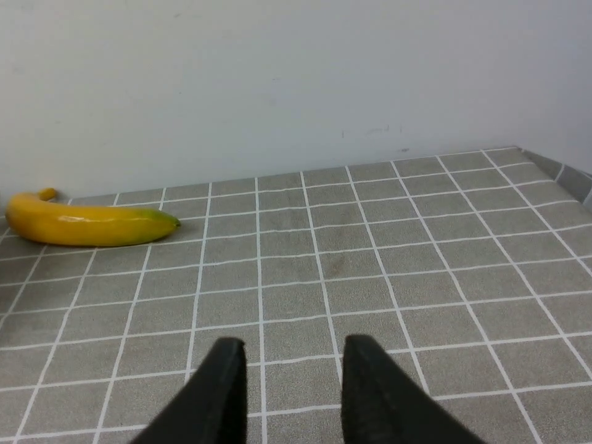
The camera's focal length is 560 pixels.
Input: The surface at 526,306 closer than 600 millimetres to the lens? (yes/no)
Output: Yes.
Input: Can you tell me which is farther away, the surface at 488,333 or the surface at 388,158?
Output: The surface at 388,158.
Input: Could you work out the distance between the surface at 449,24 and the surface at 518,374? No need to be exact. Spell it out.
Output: Three hundred thirty-four millimetres.
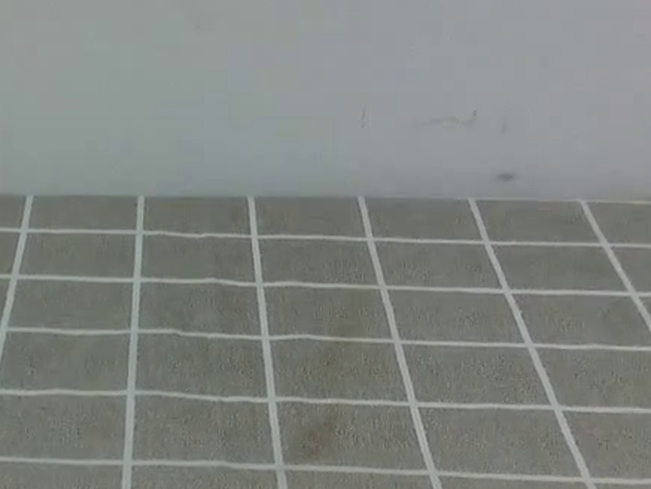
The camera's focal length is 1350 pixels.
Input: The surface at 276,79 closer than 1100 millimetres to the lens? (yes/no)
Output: Yes.
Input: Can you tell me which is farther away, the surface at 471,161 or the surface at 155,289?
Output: The surface at 471,161.
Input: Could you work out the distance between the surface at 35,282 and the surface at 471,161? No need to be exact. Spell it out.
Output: One hundred ninety-nine millimetres.
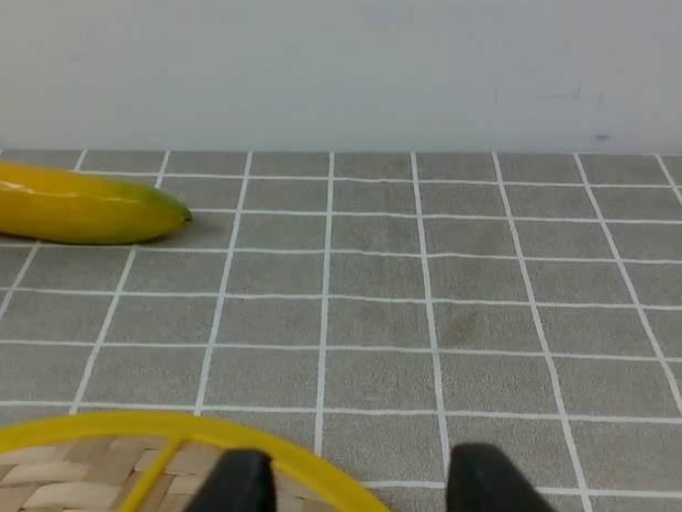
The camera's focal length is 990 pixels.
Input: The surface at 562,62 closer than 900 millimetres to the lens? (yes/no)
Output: Yes.
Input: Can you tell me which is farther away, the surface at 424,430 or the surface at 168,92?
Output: The surface at 168,92.
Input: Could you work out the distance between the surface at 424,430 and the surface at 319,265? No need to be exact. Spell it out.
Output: One hundred twenty-six millimetres.
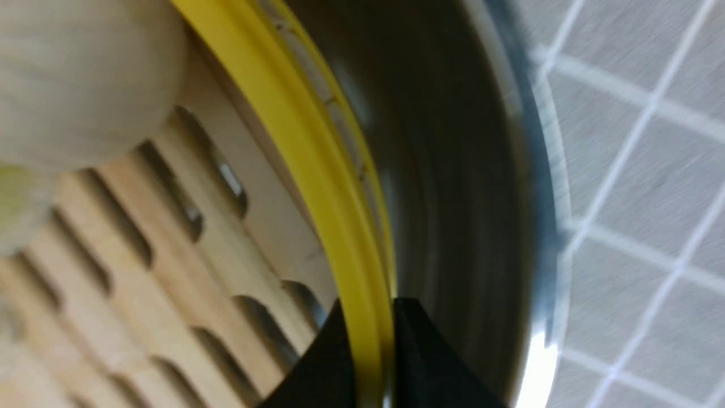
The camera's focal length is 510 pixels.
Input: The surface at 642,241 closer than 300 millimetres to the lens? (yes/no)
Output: Yes.
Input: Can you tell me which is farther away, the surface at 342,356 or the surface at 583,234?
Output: The surface at 583,234.
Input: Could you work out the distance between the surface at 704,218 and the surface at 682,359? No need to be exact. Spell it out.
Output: Fifty-eight millimetres.
